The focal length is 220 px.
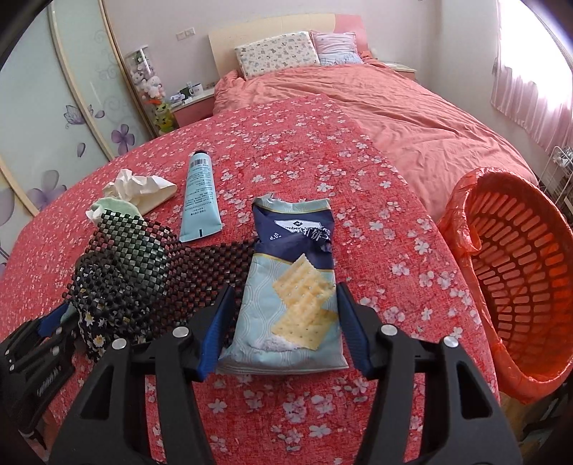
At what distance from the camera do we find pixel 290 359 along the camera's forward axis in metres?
0.091

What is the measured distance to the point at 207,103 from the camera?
4.964 feet

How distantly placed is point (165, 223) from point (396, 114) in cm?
100.4

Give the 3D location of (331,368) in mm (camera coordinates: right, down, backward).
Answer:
(23, 68, -95)

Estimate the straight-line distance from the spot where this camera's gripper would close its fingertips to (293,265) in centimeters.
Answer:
2.5

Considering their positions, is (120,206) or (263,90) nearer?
(120,206)

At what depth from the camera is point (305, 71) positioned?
1382 mm

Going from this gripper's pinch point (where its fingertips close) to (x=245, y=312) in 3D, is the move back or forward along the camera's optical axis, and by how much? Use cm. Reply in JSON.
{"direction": "back", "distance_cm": 2.8}

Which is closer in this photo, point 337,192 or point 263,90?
point 337,192

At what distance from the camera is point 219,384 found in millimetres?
101

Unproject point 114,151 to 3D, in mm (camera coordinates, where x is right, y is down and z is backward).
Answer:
(-1323, -630, -1235)

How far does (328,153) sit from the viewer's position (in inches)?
8.42

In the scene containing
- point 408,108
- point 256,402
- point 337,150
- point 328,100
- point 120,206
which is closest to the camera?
point 256,402

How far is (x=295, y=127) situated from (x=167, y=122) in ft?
6.698

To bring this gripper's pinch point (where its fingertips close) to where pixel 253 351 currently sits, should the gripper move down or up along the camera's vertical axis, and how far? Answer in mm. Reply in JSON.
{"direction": "down", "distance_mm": 18}

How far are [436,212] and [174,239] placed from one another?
0.543m

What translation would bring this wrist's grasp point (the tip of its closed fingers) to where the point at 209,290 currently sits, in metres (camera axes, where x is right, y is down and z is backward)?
(-0.052, 0.001, -0.008)

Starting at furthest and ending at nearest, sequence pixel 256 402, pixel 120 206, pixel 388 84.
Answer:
1. pixel 388 84
2. pixel 120 206
3. pixel 256 402

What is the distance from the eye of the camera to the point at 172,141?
0.314 m

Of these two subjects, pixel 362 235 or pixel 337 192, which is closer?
pixel 362 235

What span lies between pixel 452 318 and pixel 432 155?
65.8cm

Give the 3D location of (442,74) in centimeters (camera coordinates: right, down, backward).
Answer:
(190.8, -194.5, -163.8)

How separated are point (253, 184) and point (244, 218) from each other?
0.042 metres

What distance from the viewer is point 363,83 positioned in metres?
1.124

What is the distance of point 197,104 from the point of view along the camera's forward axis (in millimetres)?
1500

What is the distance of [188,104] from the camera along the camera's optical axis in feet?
4.856

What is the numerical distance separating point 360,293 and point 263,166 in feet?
0.502
